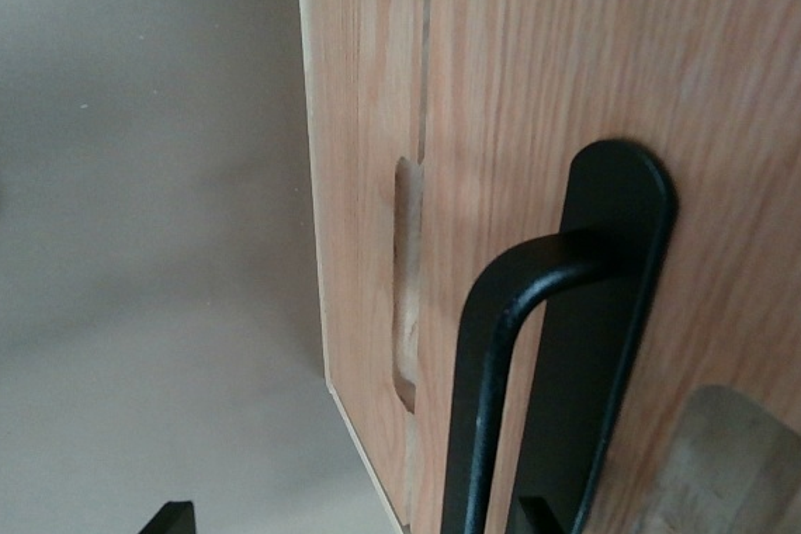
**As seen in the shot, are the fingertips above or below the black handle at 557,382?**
The fingertips appear below the black handle at 557,382 in the shot.

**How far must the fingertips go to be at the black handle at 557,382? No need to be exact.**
Estimated at 7 cm.

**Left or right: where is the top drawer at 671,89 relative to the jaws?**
Confirmed: right.

